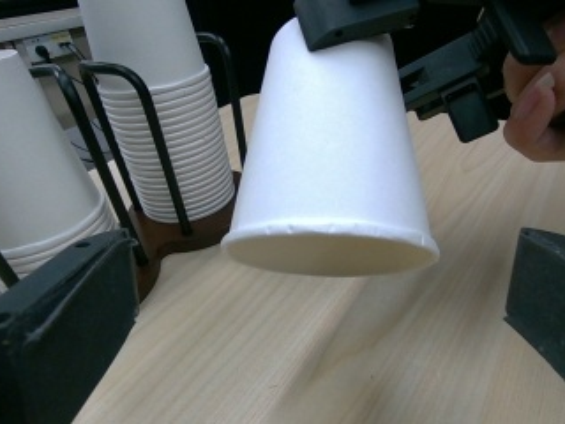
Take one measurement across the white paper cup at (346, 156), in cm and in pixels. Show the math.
Actual size ≈ 8.7 cm
Endpoints: (325, 274), (367, 39)
Size in the image = √((367 − 325)² + (274 − 39)²) = 239 px
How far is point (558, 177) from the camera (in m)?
0.313
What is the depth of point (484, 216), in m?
0.277
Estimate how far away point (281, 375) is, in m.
0.187
